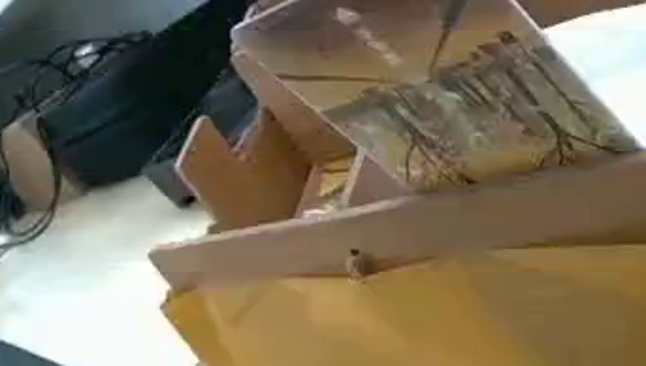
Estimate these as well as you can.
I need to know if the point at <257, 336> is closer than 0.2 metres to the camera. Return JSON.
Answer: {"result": false}
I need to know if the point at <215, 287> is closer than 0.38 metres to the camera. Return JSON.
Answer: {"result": true}
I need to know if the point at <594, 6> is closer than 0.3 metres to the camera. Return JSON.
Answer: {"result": true}
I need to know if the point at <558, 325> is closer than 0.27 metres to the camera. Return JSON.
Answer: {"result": true}
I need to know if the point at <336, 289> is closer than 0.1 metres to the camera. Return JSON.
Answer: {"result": false}
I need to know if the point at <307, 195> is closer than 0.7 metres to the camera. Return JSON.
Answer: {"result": true}
